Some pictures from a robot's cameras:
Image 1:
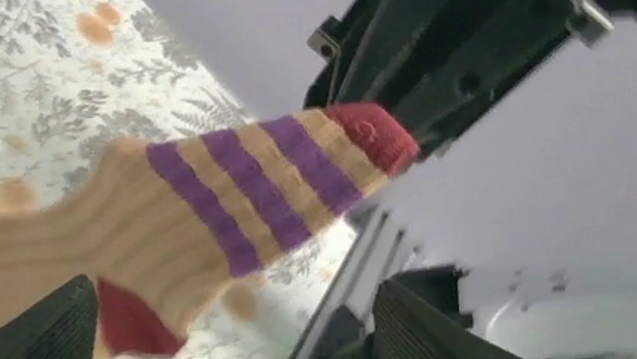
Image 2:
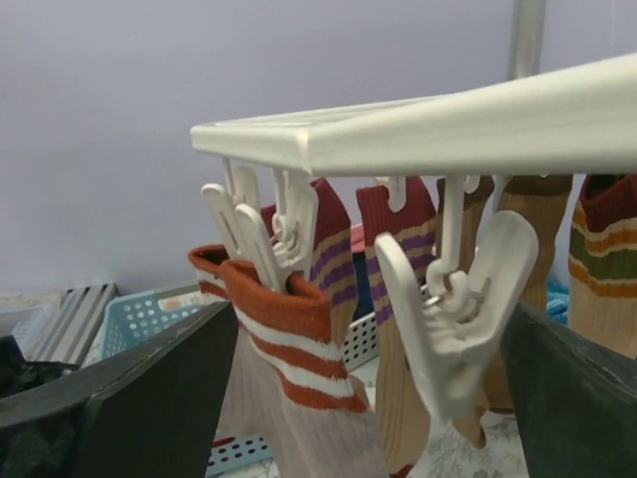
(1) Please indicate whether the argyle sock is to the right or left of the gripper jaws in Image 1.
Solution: Left.
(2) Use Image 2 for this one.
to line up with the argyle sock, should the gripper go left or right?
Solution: Right.
